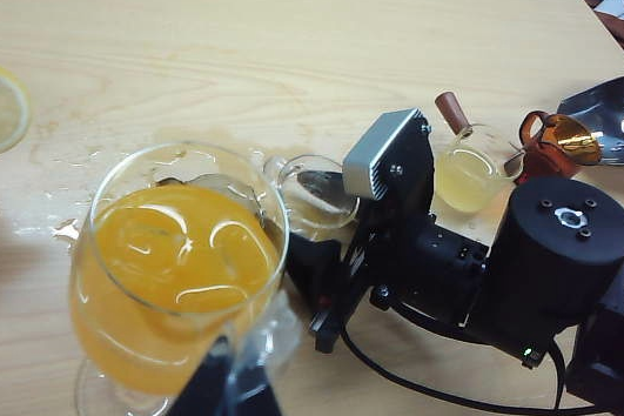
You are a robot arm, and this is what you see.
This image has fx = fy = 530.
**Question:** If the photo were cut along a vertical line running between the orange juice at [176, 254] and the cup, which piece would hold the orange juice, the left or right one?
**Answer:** left

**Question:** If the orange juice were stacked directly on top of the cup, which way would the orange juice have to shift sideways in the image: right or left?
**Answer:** right

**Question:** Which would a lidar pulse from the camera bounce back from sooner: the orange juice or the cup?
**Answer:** the orange juice

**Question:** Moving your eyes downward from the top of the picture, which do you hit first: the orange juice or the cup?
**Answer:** the cup

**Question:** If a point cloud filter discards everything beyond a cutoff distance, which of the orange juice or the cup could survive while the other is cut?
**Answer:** the orange juice

